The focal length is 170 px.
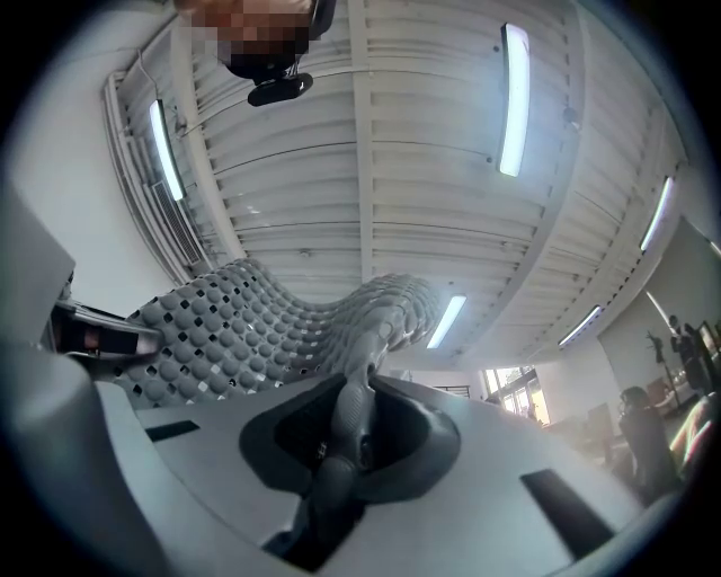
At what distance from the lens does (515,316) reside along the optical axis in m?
2.143

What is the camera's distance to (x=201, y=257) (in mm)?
1876

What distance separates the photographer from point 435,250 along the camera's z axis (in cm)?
164.4

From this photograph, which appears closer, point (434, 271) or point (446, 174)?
point (446, 174)

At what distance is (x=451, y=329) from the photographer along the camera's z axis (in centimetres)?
254.3

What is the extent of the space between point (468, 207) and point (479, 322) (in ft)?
6.215

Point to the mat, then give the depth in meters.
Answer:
(247, 327), 0.181 meters

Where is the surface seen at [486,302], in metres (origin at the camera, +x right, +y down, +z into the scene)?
(1.772, 0.173, 2.042)

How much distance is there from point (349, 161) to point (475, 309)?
94.84 inches

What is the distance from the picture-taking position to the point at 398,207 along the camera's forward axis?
1414mm

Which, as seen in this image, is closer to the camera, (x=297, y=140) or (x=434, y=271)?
(x=297, y=140)

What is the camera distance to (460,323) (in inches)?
95.30

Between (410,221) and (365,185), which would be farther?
(410,221)

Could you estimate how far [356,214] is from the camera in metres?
1.508

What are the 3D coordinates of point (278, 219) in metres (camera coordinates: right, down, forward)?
(-0.832, -0.739, 1.601)

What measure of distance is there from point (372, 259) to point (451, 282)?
1.019 metres

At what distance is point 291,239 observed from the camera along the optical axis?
5.763ft

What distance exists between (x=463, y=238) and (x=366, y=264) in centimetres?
102.2
